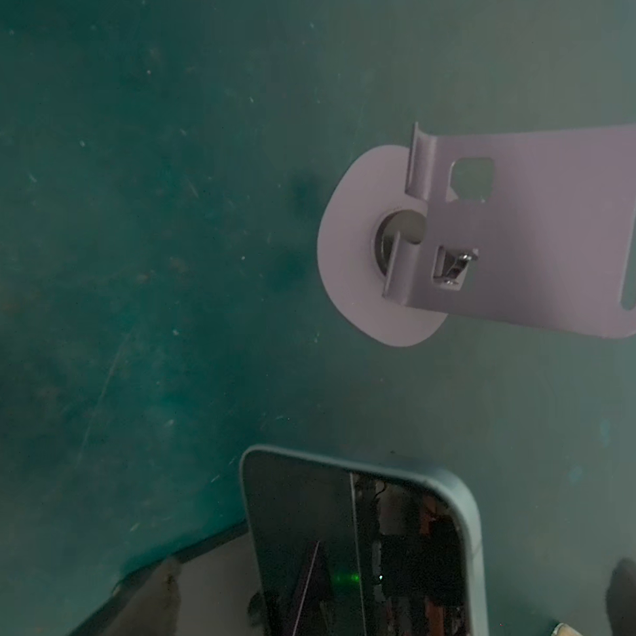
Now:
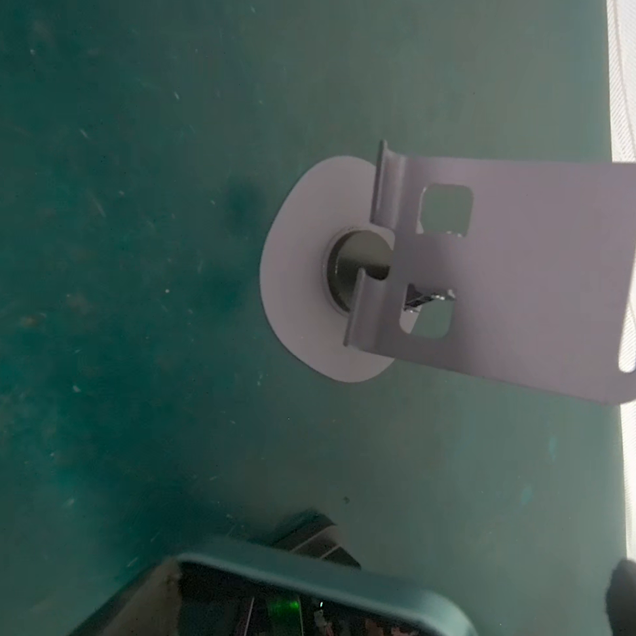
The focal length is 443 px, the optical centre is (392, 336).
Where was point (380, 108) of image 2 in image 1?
[423, 101]
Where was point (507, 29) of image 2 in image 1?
[549, 21]
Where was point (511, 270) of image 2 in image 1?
[528, 226]
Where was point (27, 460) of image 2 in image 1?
[140, 385]
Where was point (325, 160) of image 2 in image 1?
[374, 148]
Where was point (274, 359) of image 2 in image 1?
[329, 321]
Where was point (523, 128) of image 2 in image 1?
[566, 114]
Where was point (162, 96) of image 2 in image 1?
[240, 100]
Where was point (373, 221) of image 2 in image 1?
[408, 192]
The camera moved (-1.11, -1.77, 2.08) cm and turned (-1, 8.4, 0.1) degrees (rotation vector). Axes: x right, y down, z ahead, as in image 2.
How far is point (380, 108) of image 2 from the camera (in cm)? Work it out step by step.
Match in image 1: (423, 101)
Lens distortion: small, but non-square pixels can throw off triangulation
Estimated depth ≈ 18.7 cm
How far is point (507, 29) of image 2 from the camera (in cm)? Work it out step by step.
Match in image 1: (549, 21)
Lens distortion: small, but non-square pixels can throw off triangulation
Estimated depth ≈ 24.1 cm
